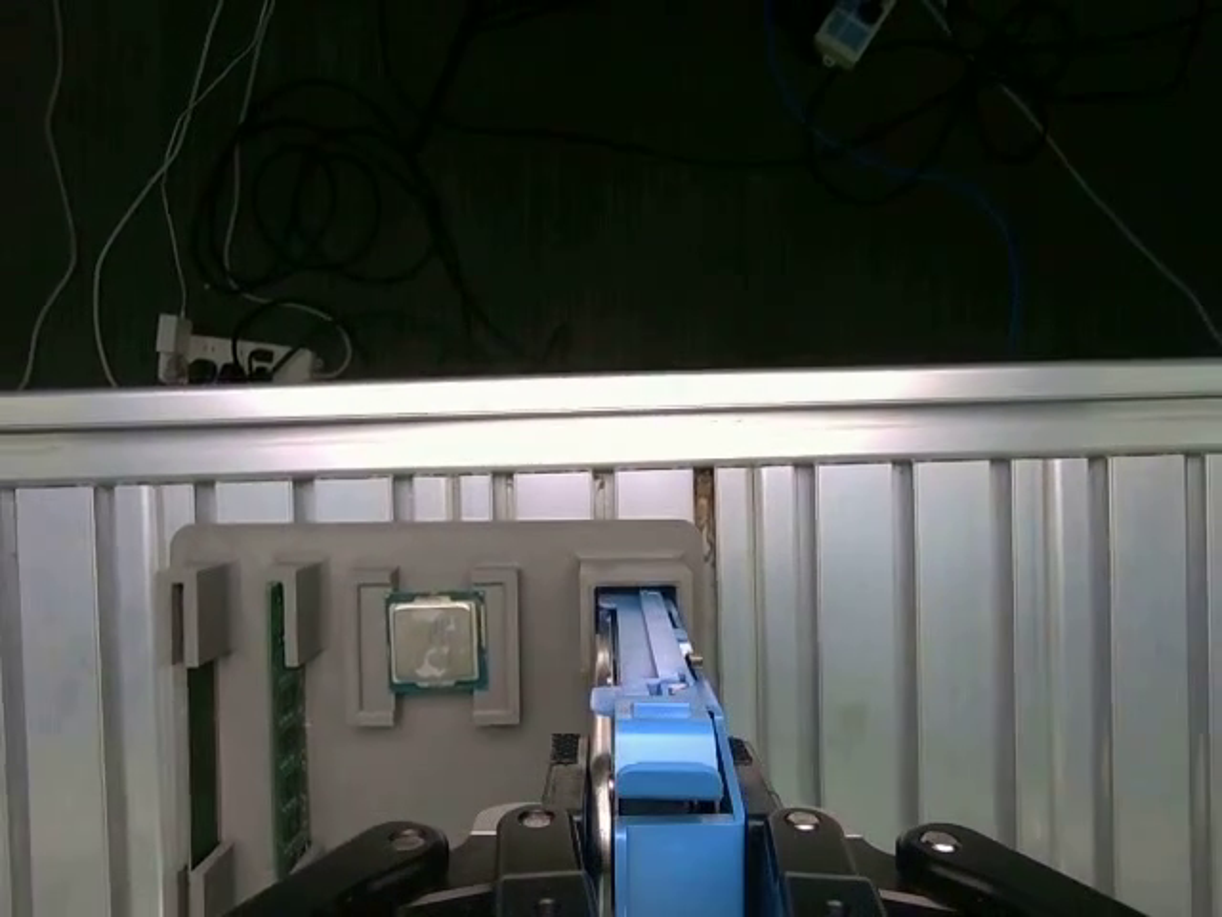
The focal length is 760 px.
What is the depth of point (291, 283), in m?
1.125
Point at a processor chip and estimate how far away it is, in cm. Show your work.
Position in the image: (434, 629)
Endpoints: (435, 595), (435, 688)
Apparent size = 688 - 595 = 93 px
True size ≈ 3.5 cm
Depth = focal length * true size / apparent size = 760 * 3.5 / 93 = 28.6 cm
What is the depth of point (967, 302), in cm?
114.2
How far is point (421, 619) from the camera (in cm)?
28.0
